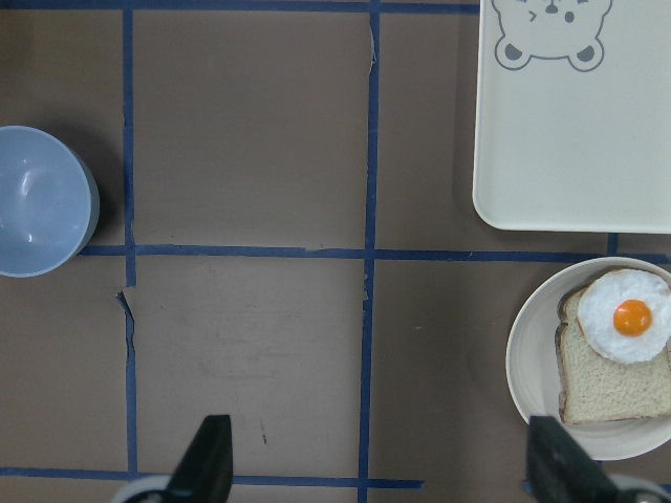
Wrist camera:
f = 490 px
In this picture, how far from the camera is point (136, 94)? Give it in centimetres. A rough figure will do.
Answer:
The depth is 48 cm.
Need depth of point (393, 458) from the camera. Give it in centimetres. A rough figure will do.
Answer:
The depth is 50 cm.
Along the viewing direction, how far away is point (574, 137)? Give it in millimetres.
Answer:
The depth is 471 mm.
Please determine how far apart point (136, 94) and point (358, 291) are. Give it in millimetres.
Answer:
Roughly 292 mm in a straight line.
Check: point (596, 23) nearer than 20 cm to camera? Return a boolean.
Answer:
false
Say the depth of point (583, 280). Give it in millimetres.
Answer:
Roughly 474 mm from the viewpoint.
